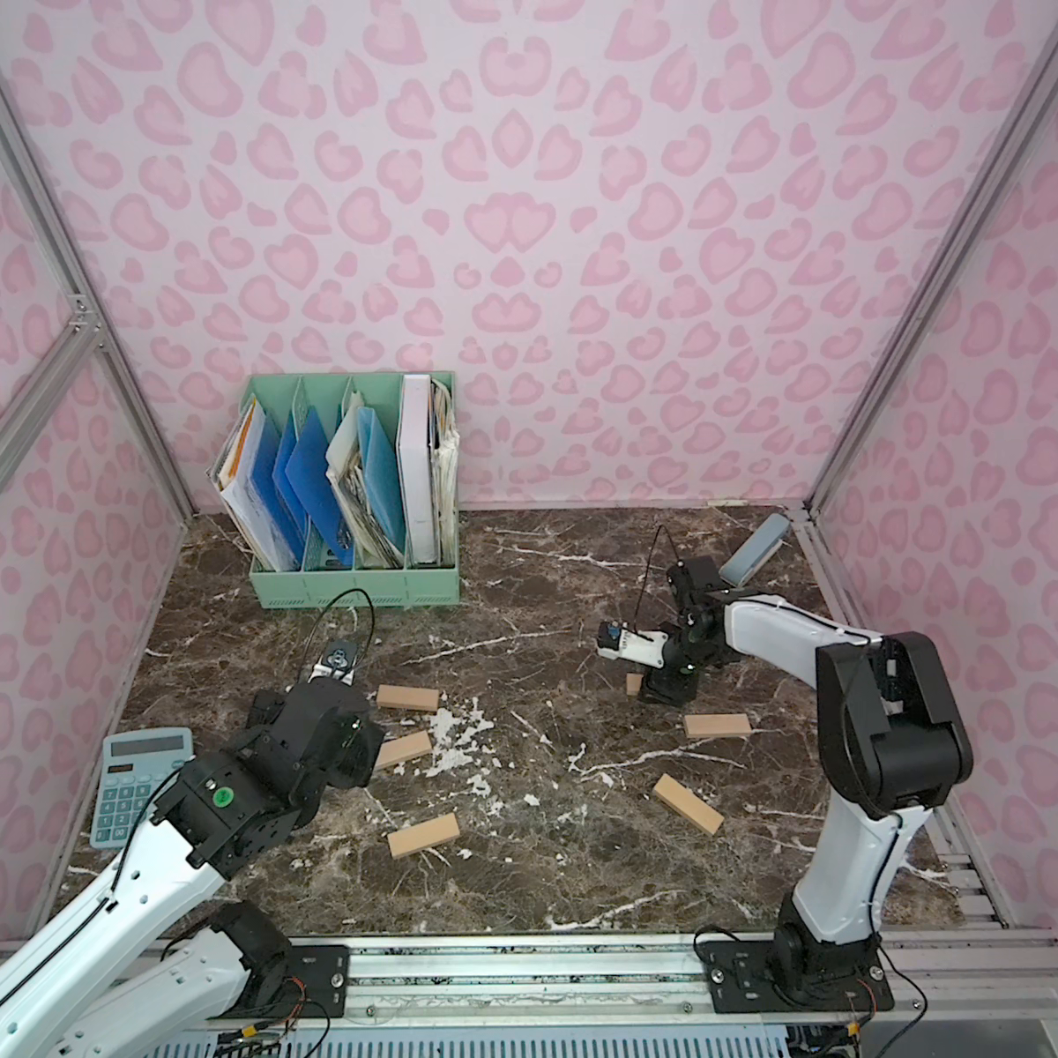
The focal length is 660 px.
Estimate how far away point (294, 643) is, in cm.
105.3
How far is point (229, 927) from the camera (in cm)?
65.5
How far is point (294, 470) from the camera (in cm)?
99.0
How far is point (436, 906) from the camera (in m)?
0.806
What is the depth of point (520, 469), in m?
1.216
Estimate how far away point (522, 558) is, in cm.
116.3
